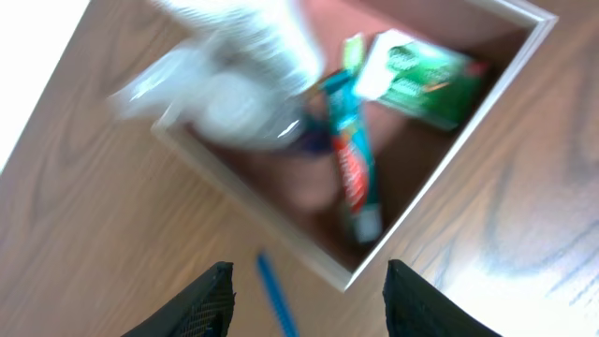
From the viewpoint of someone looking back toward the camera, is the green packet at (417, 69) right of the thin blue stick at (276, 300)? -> No
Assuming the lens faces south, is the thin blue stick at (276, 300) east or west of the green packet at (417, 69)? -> East
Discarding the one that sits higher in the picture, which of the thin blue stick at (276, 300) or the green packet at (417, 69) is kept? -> The thin blue stick
